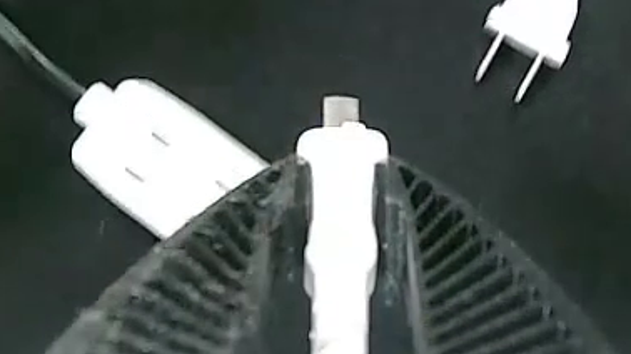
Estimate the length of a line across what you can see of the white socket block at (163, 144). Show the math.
Physical size ~ 3.2 cm
Edge pixels: (117, 205), (191, 108)
Size in pixels = sqrt((191 - 117)**2 + (205 - 108)**2) = 122 px
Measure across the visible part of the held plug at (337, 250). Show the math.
Physical size ~ 1.2 cm
Edge pixels: (304, 250), (378, 250)
Size in pixels = 378 - 304 = 74 px
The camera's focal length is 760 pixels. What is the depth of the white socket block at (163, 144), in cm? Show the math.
Distance from the camera = focal length * physical size / size in pixels = 760 * 3.2 / 122 = 19.9 cm
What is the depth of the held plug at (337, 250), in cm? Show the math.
Distance from the camera = focal length * physical size / size in pixels = 760 * 1.2 / 74 = 12.3 cm
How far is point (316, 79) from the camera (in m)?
0.221
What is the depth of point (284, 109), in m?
0.222
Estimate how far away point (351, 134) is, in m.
0.133
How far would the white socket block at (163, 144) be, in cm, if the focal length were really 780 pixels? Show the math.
Distance from the camera = focal length * physical size / size in pixels = 780 * 3.2 / 122 = 20.5 cm
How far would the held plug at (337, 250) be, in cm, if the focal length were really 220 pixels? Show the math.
Distance from the camera = focal length * physical size / size in pixels = 220 * 1.2 / 74 = 3.6 cm
